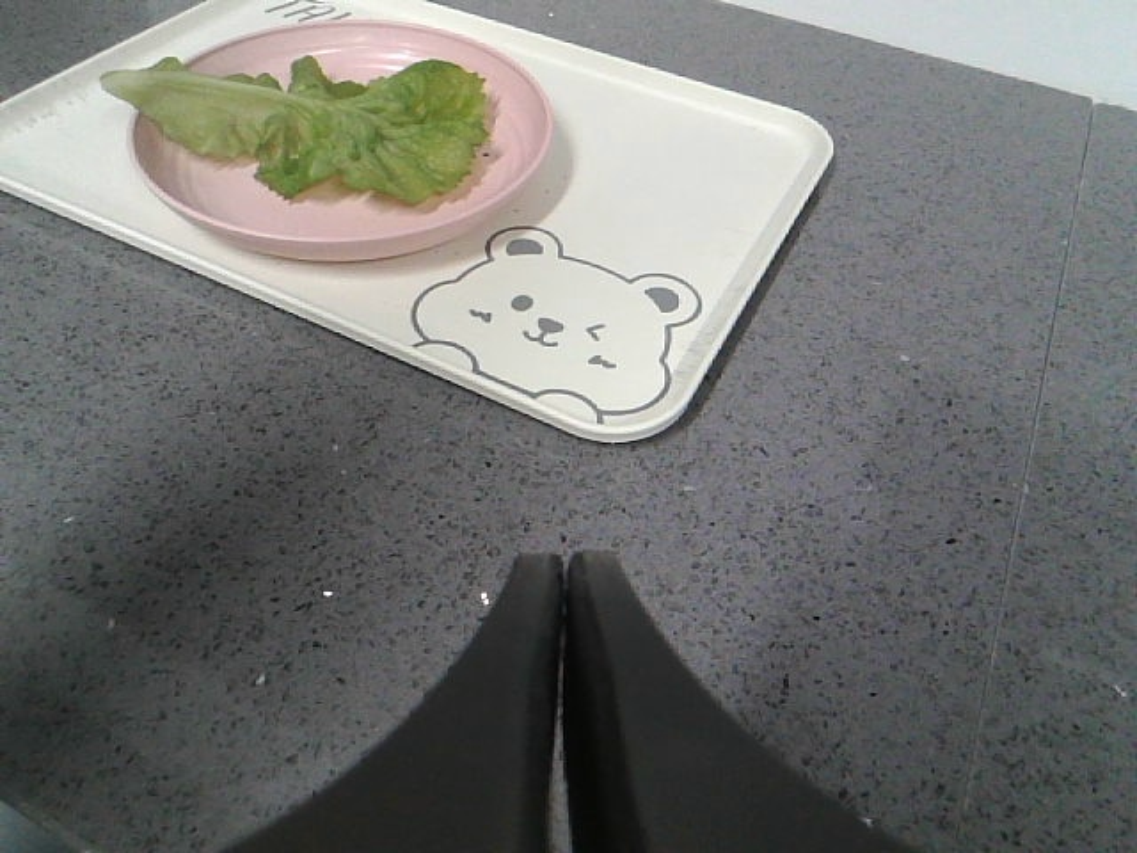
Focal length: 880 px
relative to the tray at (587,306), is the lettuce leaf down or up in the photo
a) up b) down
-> a
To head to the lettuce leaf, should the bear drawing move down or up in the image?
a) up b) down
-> a
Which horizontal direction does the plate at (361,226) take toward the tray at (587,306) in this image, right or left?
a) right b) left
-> a
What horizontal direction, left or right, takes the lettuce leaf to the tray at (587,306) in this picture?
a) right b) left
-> a
